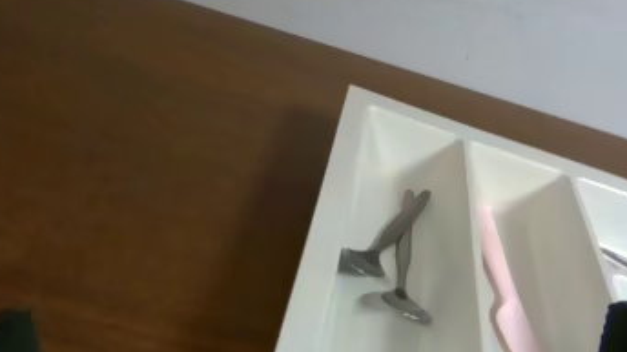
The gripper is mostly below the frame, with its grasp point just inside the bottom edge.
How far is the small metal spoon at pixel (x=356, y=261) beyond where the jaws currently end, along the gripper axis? I'd say 0.213 m.
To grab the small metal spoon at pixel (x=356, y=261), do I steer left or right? Looks like right.
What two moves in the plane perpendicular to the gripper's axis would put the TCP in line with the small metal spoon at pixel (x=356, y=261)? The gripper should go 0.019 m to the right and 0.156 m down.
